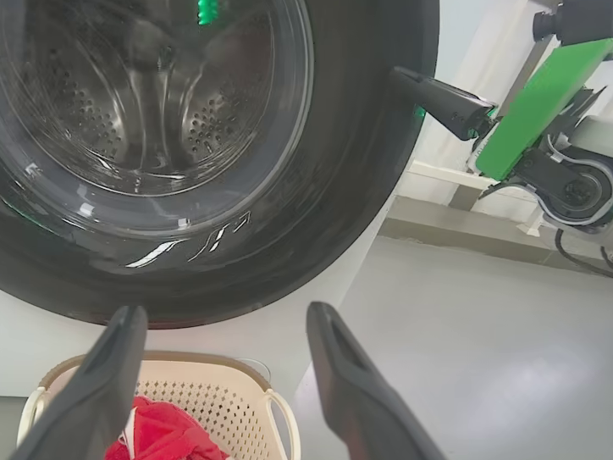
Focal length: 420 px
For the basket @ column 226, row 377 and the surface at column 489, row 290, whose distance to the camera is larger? The surface at column 489, row 290
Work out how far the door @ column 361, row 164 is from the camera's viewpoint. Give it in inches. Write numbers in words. Sixteen inches
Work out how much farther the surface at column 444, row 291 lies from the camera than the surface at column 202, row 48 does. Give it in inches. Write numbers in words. Thirty-three inches
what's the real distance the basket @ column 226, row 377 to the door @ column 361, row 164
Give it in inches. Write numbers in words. Thirteen inches
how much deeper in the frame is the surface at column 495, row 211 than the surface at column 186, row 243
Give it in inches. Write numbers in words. Fifty-five inches
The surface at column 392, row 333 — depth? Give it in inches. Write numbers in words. Thirty-eight inches
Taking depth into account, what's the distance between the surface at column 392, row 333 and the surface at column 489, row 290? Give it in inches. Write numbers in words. Twenty inches
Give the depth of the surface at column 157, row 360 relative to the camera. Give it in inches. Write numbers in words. Nineteen inches
